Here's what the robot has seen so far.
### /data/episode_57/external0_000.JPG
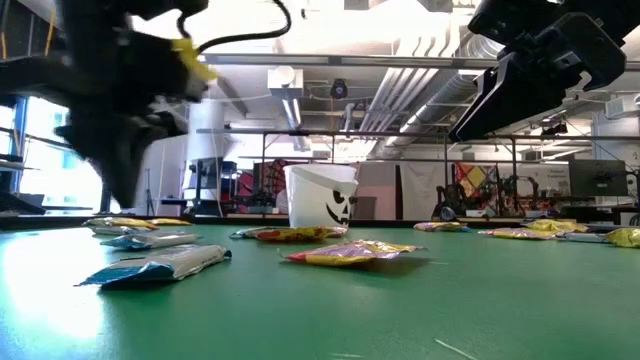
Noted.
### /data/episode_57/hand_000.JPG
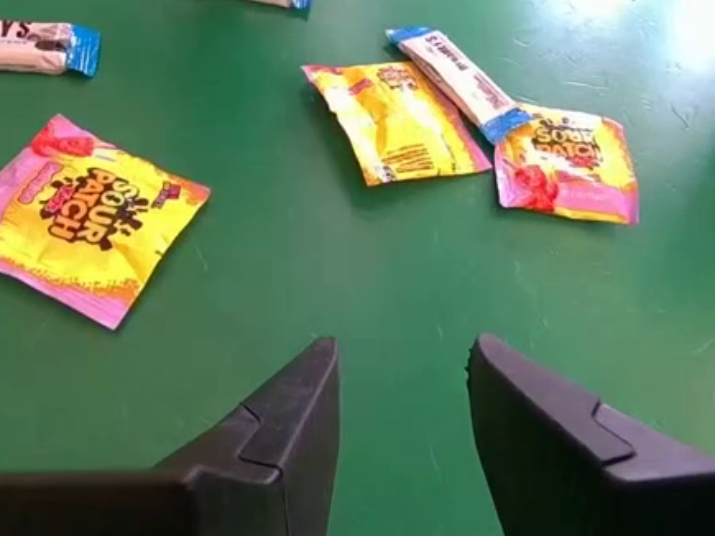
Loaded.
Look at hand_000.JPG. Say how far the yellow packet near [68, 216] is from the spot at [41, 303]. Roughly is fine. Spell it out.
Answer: four centimetres
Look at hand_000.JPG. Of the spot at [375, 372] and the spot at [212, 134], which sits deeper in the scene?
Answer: the spot at [212, 134]
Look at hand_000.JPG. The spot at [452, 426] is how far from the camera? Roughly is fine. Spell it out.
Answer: twenty-one centimetres
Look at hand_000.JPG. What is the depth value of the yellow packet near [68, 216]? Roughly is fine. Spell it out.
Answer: twenty-two centimetres
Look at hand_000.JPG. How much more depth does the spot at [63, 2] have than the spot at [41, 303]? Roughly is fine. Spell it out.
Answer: eight centimetres
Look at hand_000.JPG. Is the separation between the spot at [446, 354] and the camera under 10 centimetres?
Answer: nope
